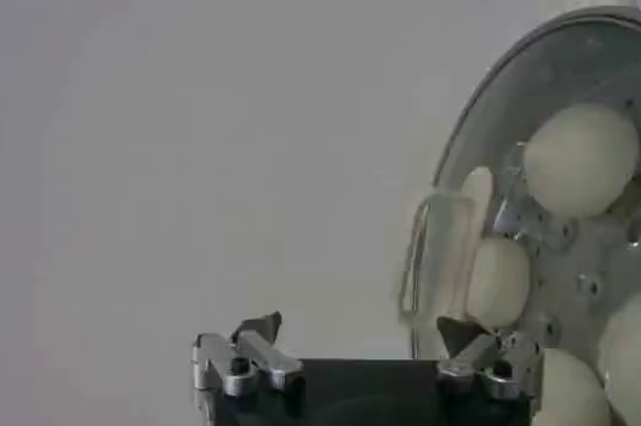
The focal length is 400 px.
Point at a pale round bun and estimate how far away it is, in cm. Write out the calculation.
Location: (581, 154)
Endpoints: (547, 208), (613, 110)
Apparent span = √((613 - 547)² + (208 - 110)²) = 118 px
Physical span ≈ 8.0 cm
Depth = focal length · physical span / apparent span = 400 · 8.0 / 118 = 27.1 cm
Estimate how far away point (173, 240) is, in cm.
55.3
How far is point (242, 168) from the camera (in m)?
0.548
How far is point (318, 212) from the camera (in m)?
0.572
